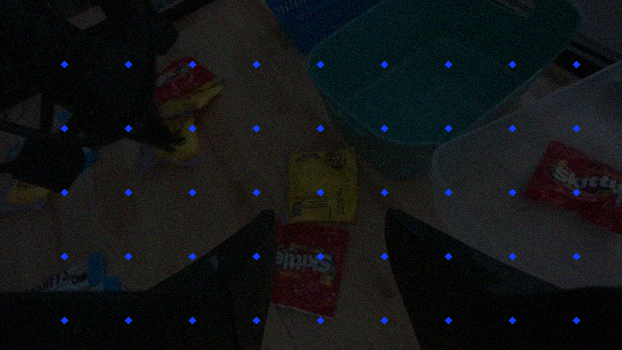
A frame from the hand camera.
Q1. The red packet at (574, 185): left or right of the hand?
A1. right

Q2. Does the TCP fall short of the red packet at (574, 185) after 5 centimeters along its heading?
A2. yes

